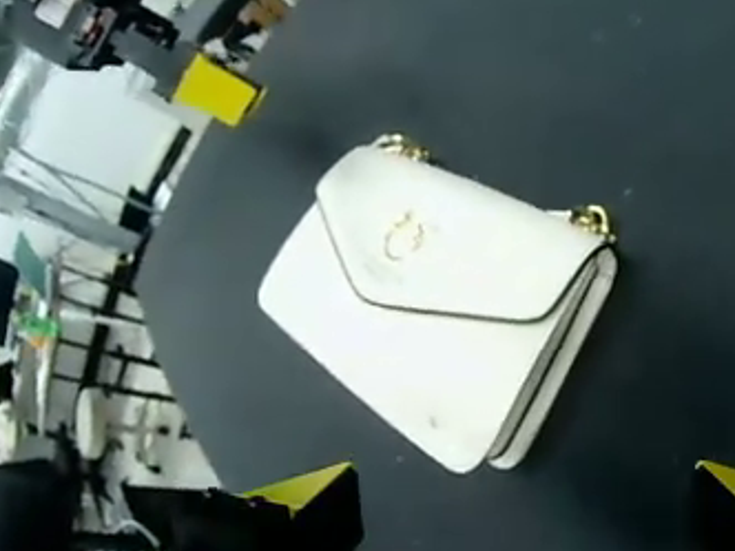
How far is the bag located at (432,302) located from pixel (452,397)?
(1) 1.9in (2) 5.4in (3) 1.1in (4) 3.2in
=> 1
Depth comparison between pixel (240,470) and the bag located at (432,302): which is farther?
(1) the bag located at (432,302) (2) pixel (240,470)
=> 2
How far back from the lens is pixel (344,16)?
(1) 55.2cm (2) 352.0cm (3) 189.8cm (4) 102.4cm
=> 1
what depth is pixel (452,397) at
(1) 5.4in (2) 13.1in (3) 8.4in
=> 3
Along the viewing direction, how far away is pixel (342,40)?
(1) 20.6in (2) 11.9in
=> 1
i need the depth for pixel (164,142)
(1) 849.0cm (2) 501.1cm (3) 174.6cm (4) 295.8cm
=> 4
